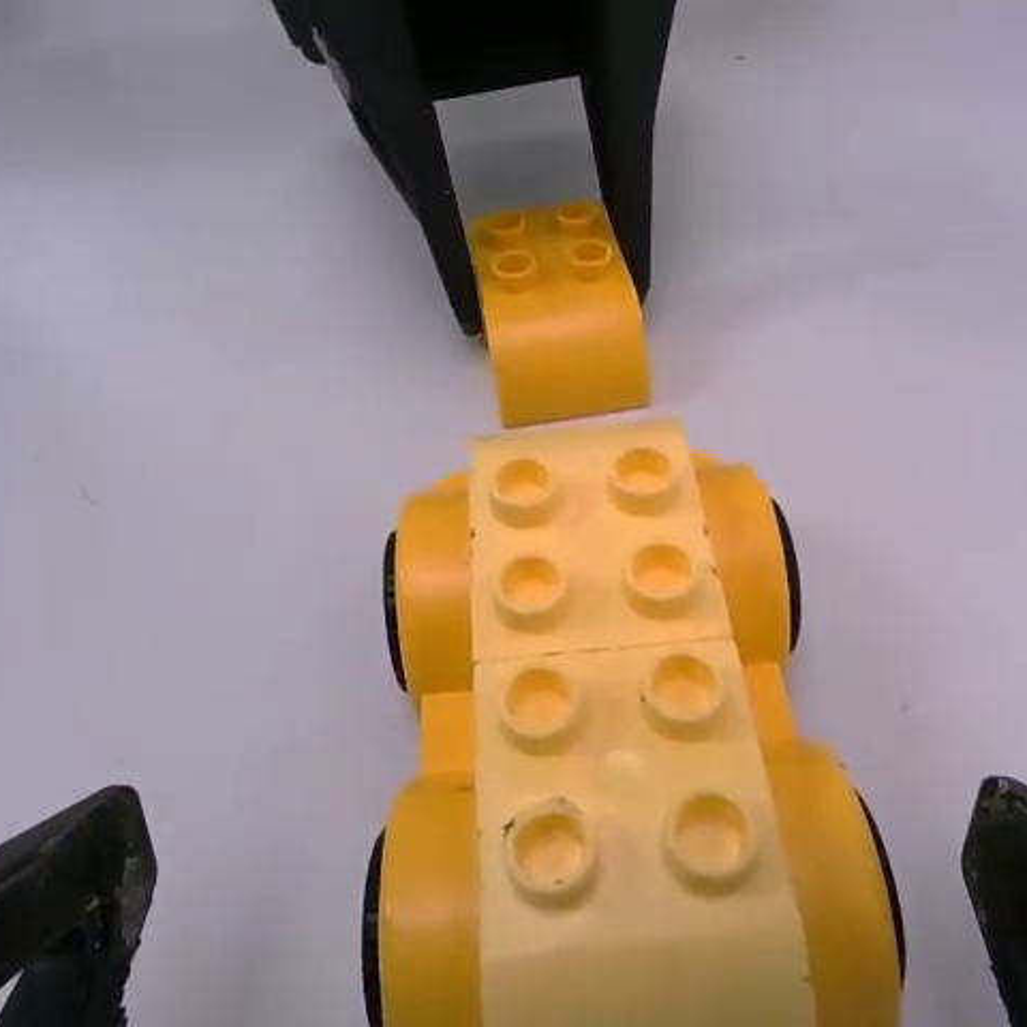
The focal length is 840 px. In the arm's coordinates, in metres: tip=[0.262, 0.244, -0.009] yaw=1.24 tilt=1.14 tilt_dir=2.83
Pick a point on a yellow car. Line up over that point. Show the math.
Yellow car: at (595, 523)
Going straight down, the gripper lands at: (560, 831)
Offset right in the image ≈ 0.005 m
Offset up in the image ≈ 0.038 m
Image right, in the arm's axes = (cos(yaw), sin(yaw)) = (cos(1.24), sin(1.24)) = (0.325, 0.946)
Image up, in the arm's axes = (-sin(yaw), cos(yaw)) = (-0.946, 0.325)
Move = offset right × image right + offset up × image up = 0.005 × (0.325, 0.946) + 0.038 × (-0.946, 0.325) = (-0.034, 0.017) m
Target = tip + move = (0.262, 0.244) + (-0.034, 0.017) = (0.228, 0.261) m
Distance to move = √((-0.034)² + 0.017²) = 0.038 m
Lined up before moving (within 0.02 m)? 0.038 ≥ 0.02, so no
